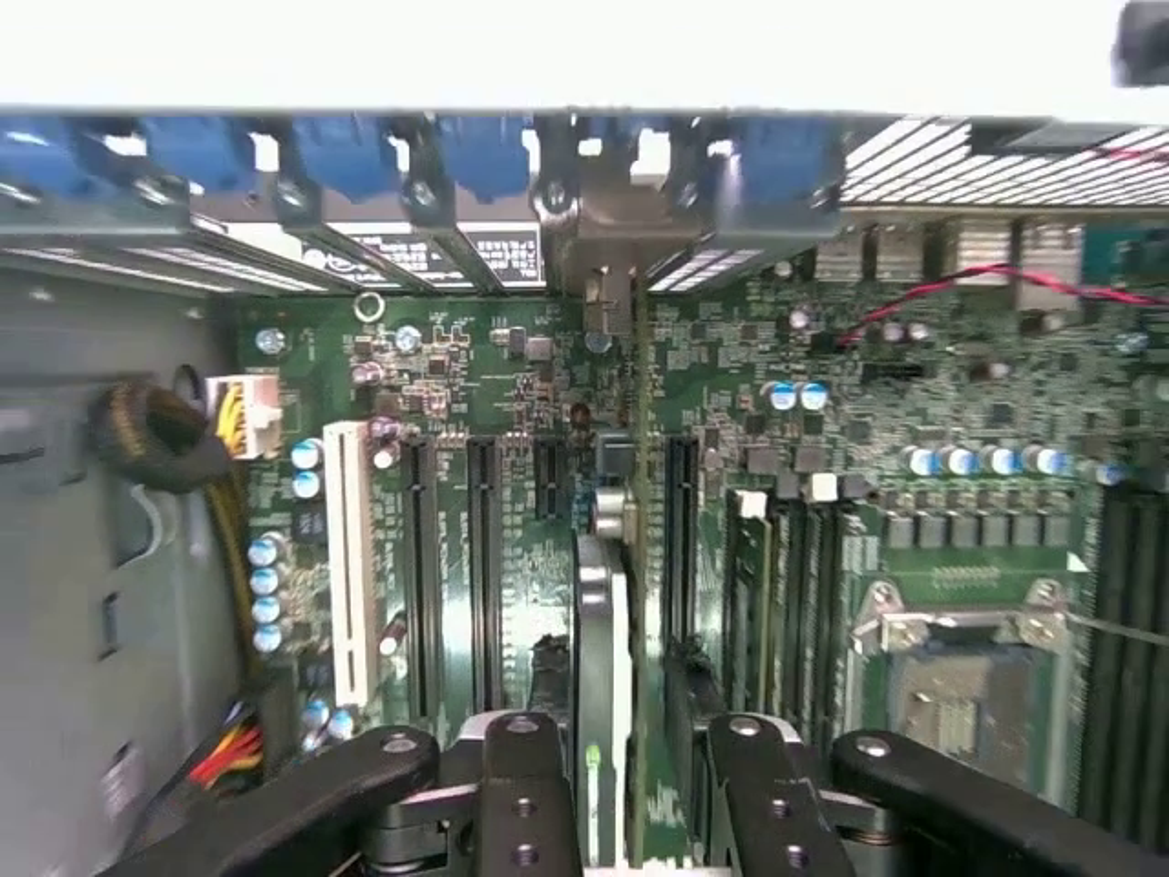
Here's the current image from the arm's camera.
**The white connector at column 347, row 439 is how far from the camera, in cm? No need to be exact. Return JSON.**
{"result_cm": 21}

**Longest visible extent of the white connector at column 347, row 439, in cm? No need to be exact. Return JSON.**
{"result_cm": 9}

